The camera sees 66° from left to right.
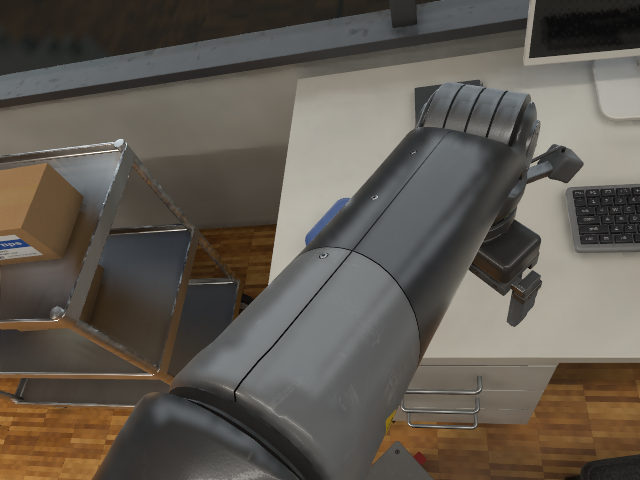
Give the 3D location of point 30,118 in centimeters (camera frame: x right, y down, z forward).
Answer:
(-93.0, -39.0, 159.2)

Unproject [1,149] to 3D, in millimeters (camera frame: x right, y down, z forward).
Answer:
(-1120, -318, 1741)

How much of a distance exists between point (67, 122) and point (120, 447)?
168.5cm

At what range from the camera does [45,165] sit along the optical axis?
3.316 ft

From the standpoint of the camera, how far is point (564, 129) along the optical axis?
1.031 meters

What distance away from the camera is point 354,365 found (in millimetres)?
174

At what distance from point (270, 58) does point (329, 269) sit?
3.904ft

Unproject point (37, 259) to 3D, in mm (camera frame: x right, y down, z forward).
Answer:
(-591, 41, 1036)

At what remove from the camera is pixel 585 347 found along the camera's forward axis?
31.57 inches

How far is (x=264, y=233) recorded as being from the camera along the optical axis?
2.012 meters

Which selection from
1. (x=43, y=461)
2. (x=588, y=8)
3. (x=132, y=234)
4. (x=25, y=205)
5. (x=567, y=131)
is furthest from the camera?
(x=43, y=461)

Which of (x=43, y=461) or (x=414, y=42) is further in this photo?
(x=43, y=461)

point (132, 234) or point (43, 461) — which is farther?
point (43, 461)

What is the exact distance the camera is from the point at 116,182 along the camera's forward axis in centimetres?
109.3

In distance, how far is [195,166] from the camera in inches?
68.47

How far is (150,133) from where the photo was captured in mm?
1609

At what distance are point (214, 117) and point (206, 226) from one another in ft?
2.169

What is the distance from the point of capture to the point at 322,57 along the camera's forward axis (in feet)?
4.153

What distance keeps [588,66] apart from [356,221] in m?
1.117

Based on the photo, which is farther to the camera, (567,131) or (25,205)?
(567,131)

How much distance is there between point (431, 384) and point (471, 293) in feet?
0.902

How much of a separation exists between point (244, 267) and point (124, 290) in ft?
2.004

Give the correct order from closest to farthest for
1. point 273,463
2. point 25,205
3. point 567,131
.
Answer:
point 273,463 → point 25,205 → point 567,131
